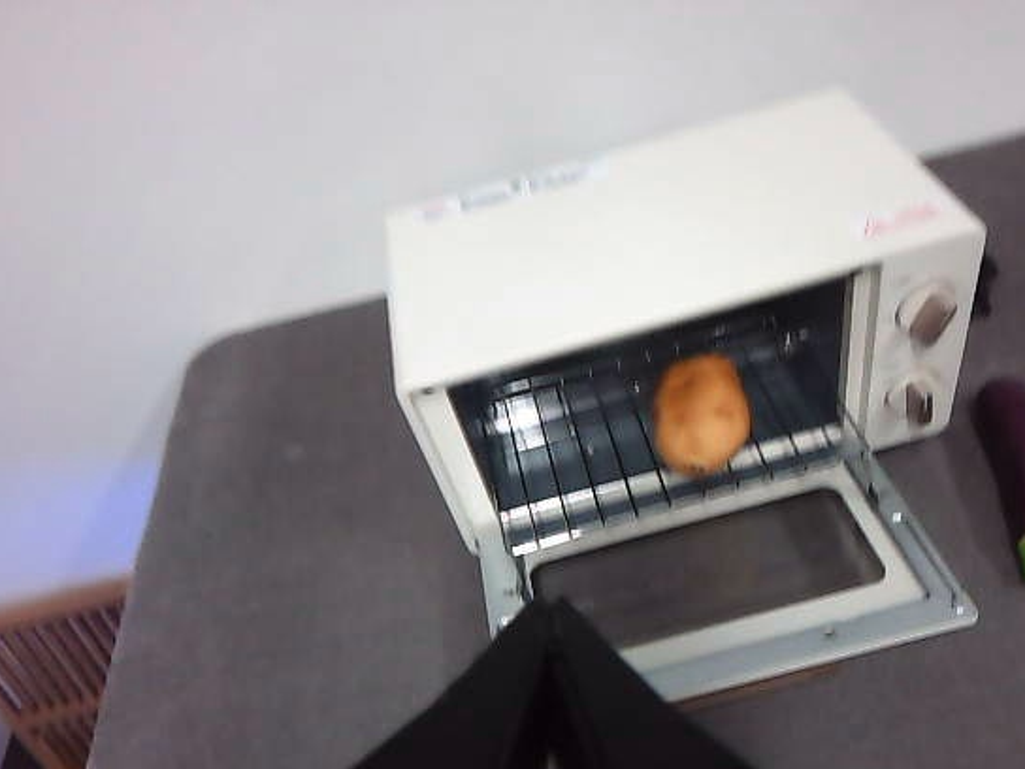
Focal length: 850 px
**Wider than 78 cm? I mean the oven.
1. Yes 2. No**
2. No

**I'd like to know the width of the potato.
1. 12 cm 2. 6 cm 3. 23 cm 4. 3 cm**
2. 6 cm

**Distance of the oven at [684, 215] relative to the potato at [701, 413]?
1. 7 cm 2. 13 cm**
2. 13 cm

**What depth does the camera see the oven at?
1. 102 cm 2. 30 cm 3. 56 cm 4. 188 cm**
3. 56 cm

